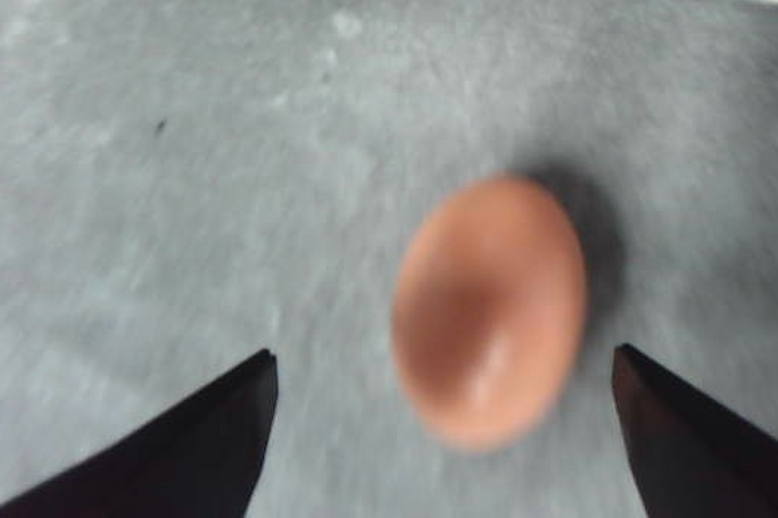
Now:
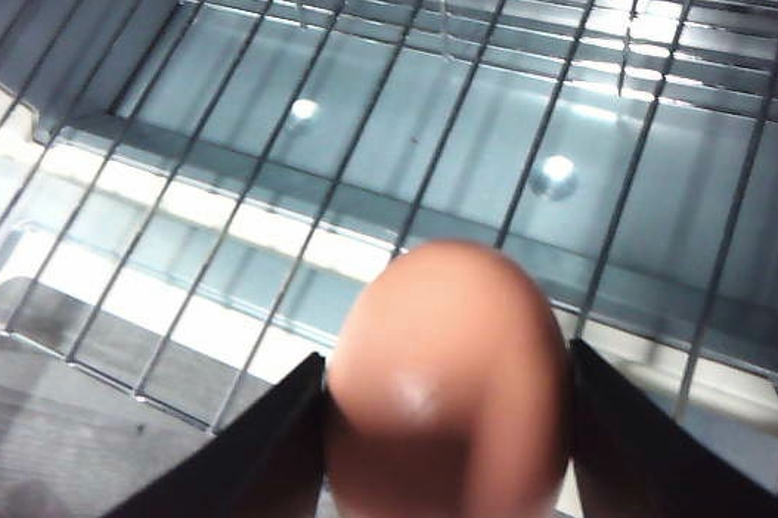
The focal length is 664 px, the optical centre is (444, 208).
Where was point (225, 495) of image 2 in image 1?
on the gripper
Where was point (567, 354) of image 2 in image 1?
on the gripper
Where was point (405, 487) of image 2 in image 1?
moved
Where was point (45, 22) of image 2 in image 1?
out of view
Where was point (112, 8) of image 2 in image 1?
out of view
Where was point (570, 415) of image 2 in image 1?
on the gripper
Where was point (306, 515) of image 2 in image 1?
on the gripper
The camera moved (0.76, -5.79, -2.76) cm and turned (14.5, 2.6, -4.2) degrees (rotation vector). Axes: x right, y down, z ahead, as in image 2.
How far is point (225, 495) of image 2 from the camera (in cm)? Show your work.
In image 1: it moves with the camera, so can't triangulate
Estimated depth: about 7.6 cm
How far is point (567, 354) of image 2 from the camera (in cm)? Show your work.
In image 1: it moves with the camera, so can't triangulate
Estimated depth: about 11.0 cm
